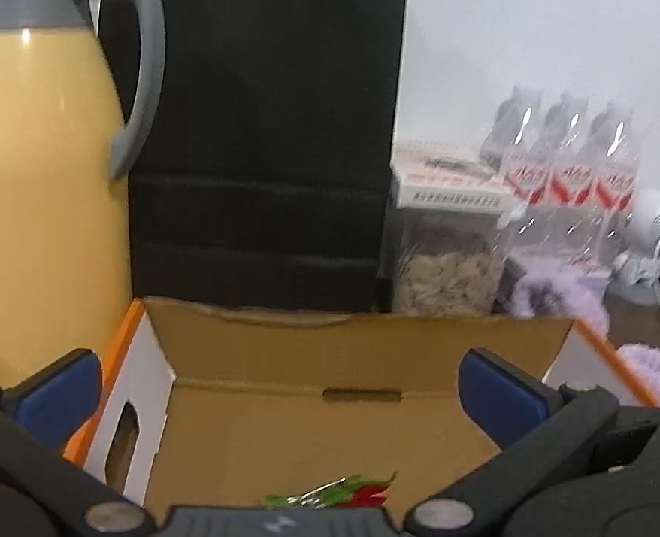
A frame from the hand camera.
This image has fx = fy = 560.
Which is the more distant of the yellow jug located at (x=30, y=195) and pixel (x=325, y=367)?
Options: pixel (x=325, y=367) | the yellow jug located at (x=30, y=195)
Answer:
pixel (x=325, y=367)
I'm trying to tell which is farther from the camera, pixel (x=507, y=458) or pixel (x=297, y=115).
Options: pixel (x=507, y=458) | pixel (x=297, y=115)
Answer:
pixel (x=297, y=115)
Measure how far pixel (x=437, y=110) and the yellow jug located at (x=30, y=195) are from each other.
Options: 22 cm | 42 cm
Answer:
42 cm
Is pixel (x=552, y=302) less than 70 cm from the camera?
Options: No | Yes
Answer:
Yes
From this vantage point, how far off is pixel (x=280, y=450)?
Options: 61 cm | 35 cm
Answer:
35 cm
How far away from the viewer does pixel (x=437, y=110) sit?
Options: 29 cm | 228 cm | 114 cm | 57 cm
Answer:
57 cm
